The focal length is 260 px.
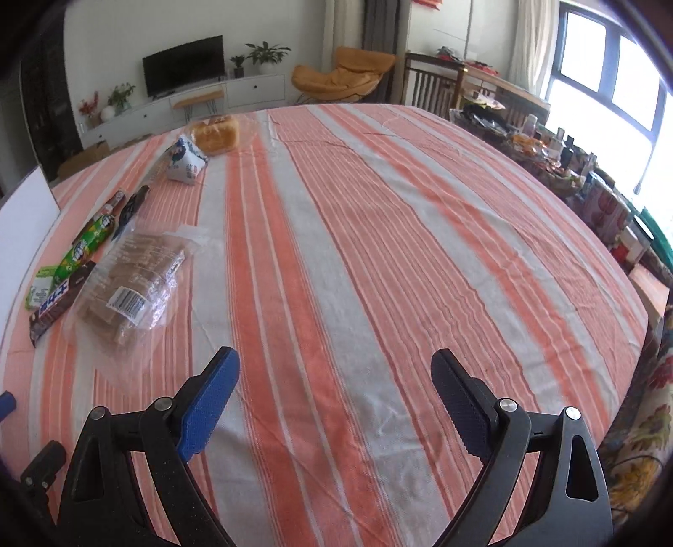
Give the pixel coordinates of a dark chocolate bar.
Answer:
(54, 303)

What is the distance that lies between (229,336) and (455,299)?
0.486 ft

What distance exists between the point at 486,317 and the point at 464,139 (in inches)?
16.34

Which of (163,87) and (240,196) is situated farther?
(163,87)

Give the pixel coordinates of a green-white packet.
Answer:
(40,286)

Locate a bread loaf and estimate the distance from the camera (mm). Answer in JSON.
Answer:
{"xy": [216, 134], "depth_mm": 282}

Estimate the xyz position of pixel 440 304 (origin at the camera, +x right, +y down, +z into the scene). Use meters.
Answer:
(0.071, 0.017, 0.162)

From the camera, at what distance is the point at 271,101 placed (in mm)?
2167

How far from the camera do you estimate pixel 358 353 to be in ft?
0.46

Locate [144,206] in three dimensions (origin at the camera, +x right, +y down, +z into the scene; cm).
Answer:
(-21.4, -8.1, 23.0)

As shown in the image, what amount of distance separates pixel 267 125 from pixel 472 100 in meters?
1.70

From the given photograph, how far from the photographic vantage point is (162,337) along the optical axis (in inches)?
5.39

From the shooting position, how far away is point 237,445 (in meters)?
0.10

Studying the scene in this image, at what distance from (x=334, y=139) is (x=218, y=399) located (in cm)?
36.1

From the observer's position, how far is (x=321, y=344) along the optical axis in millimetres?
142

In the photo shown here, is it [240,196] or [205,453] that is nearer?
[205,453]

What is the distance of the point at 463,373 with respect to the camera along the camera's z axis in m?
0.08

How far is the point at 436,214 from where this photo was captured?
0.745 ft

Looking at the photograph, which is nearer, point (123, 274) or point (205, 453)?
point (205, 453)

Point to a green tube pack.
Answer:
(84, 252)

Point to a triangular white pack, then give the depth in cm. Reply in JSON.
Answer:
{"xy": [185, 162], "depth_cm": 24.2}

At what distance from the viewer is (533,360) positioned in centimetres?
13.2
